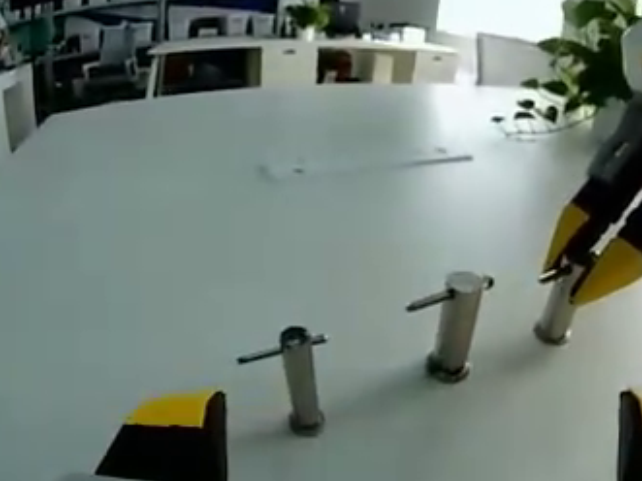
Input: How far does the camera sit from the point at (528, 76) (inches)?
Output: 61.0
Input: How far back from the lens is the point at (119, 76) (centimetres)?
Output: 379.6
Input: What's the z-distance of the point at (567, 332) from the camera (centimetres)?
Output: 23.5
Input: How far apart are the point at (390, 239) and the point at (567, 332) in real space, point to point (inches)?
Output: 6.7
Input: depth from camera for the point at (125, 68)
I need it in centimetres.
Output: 379.6
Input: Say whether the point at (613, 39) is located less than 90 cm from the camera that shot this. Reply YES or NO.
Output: YES
